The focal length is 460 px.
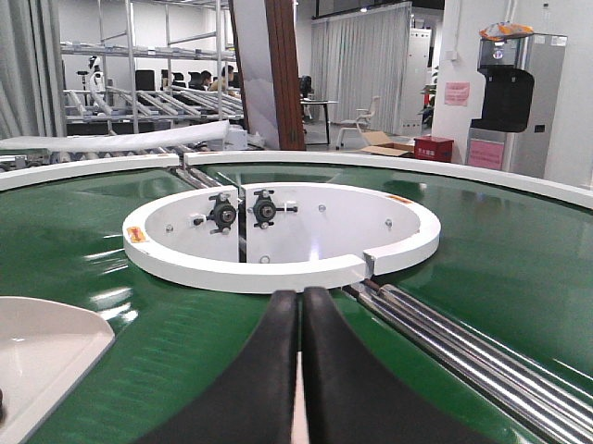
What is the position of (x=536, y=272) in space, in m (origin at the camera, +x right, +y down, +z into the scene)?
(0.414, 0.115, 0.800)

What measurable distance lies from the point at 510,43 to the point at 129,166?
2.784 meters

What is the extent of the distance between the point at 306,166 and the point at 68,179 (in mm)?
805

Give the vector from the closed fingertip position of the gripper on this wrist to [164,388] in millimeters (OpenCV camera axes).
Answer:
(-139, 162, 363)

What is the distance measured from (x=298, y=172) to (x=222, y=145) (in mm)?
634

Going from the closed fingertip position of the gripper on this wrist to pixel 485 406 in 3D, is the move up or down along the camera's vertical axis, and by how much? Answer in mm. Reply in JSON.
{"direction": "down", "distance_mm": 174}

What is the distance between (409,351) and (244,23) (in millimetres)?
2063

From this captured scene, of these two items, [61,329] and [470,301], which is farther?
[470,301]

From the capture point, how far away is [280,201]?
1215 mm

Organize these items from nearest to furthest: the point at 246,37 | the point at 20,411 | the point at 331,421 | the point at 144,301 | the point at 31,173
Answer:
1. the point at 331,421
2. the point at 20,411
3. the point at 144,301
4. the point at 31,173
5. the point at 246,37

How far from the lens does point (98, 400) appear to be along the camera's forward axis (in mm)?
464

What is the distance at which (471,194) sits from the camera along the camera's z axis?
52.17 inches

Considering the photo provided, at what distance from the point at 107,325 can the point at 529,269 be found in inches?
27.14

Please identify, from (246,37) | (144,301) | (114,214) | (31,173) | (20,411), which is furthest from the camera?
(246,37)

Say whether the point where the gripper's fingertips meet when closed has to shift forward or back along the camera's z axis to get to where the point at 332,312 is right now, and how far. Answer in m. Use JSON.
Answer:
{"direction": "back", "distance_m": 0.018}

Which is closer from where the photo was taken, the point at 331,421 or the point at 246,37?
the point at 331,421

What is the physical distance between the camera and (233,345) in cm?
56.0

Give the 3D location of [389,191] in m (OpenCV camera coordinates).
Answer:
(0.275, -0.042, 1.357)

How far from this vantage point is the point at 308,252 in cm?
122.5

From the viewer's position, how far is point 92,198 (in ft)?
3.906

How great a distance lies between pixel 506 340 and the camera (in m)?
0.591

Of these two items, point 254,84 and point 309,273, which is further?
point 254,84

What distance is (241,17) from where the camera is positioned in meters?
2.279

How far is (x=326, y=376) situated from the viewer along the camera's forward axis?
3.01 inches

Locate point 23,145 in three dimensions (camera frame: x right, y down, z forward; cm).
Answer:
(-113.6, -25.2, 191.5)

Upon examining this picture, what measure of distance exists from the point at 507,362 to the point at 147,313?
1.515ft

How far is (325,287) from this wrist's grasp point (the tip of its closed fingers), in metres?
0.588
